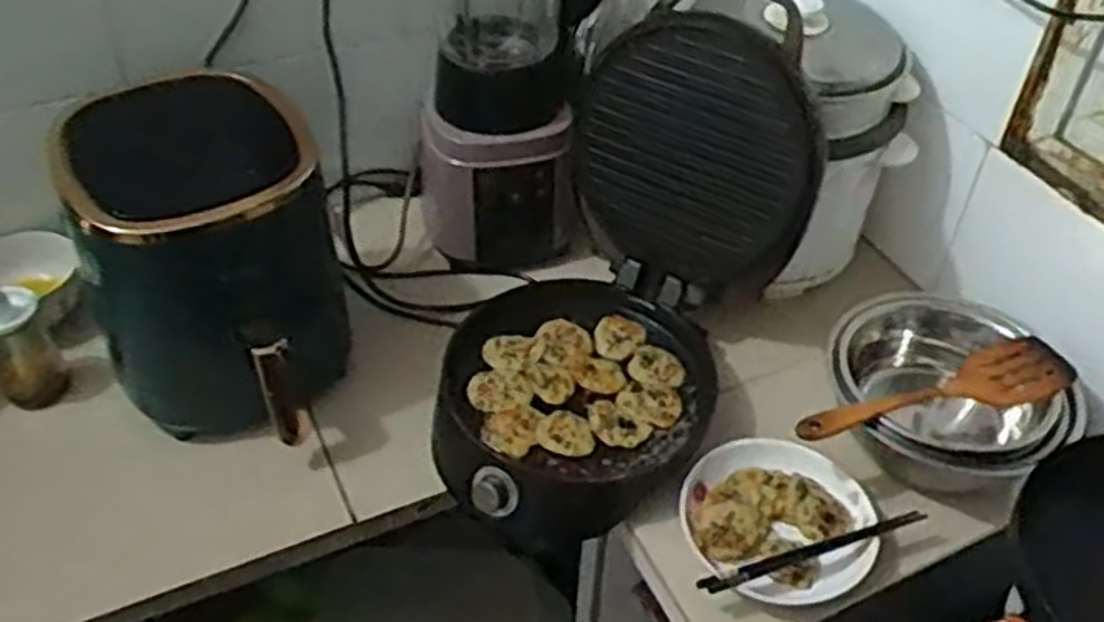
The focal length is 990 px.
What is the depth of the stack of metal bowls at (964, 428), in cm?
102.9
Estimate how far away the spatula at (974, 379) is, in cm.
98.8
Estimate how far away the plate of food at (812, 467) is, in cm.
96.3
